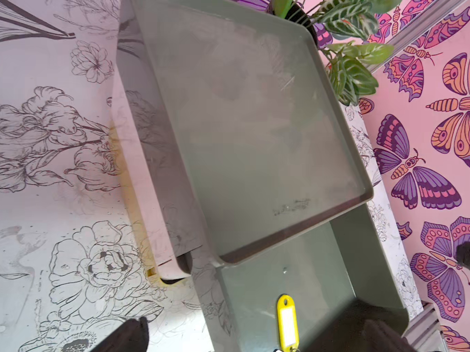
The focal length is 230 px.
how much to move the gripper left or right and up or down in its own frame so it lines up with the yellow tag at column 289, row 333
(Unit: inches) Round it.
1 in to the right, 4 in down
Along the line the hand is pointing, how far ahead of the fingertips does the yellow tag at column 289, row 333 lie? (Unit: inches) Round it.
3 in
